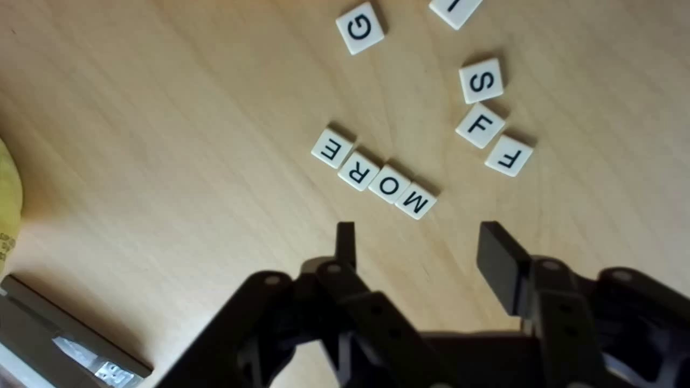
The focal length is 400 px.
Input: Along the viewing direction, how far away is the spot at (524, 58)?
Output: 7.6 inches
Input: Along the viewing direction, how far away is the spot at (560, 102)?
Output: 7.9 inches
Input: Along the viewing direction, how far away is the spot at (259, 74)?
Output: 8.4 inches
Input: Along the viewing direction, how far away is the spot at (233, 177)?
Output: 9.6 inches
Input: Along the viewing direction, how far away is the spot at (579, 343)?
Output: 3.3 inches
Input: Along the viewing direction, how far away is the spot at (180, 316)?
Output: 12.3 inches
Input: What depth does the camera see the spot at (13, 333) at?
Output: 12.2 inches
